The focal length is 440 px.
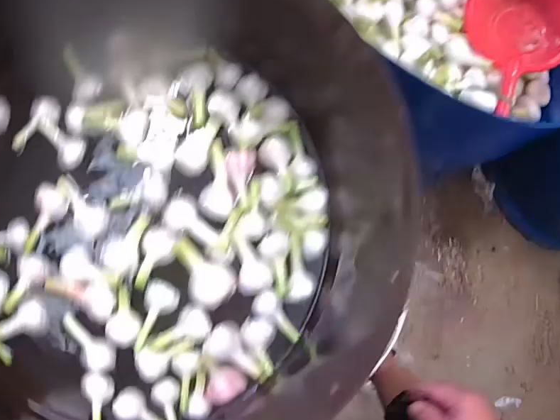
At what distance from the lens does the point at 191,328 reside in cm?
54.8

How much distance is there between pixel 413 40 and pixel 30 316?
2.474ft

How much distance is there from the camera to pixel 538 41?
717mm

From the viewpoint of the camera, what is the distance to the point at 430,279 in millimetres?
995

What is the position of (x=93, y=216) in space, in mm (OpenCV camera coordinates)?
(-243, 11, 532)

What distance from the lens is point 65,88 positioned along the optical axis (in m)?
0.547

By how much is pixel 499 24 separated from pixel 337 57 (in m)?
0.531

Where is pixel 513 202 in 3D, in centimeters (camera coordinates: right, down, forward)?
(66.2, -1.0, 111.5)

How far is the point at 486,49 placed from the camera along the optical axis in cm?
72.7

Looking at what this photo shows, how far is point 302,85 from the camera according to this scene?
23.03 inches

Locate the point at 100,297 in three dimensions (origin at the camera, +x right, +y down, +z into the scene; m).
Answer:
(-0.228, 0.115, 0.518)

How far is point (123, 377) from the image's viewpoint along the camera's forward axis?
51.6 centimetres

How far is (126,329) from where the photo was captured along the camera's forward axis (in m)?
0.526

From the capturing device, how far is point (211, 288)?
55.8 centimetres
